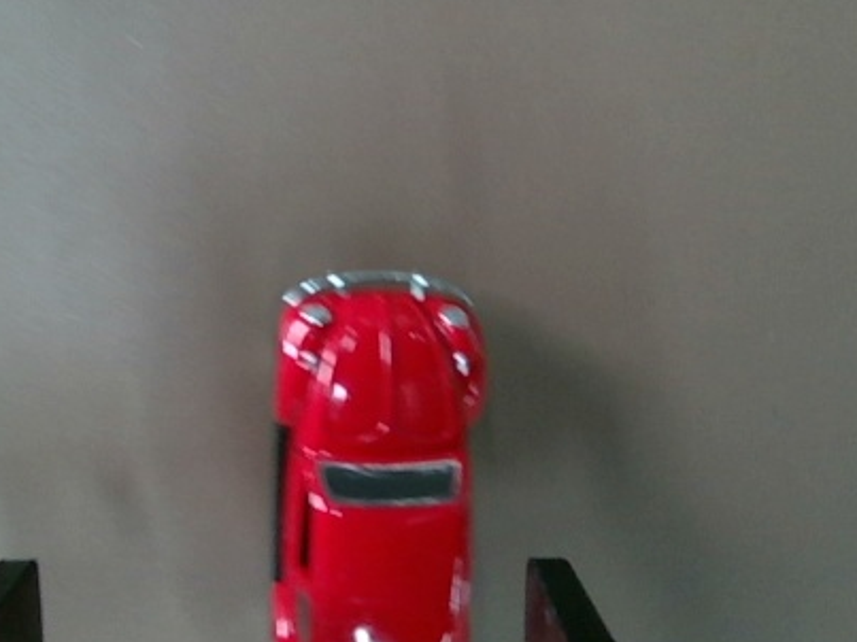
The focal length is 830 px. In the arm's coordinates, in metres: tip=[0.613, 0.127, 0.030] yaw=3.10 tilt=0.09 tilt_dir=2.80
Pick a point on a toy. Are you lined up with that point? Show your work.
Toy: at (379, 400)
Going straight down, the gripper lands at: (284, 568)
Gap right in the picture ~ 0.019 m
Gap up in the picture ~ 0.037 m
Picture right, in the arm's axes = (cos(yaw), sin(yaw)) = (cos(3.10), sin(3.10)) = (-0.999, 0.042)
Picture up, in the arm's axes = (-sin(yaw), cos(yaw)) = (-0.042, -0.999)
Move = gap right * picture right + gap up * picture up = 0.019 * (-0.999, 0.042) + 0.037 * (-0.042, -0.999) = (-0.021, -0.036) m
Goal = tip + move = (0.613, 0.127) + (-0.021, -0.036) = (0.592, 0.091) m
Length of the move = sqrt((-0.021)**2 + (-0.036)**2) = 0.042 m
Lined up (within 0.02 m)? 0.042 >= 0.02, so no
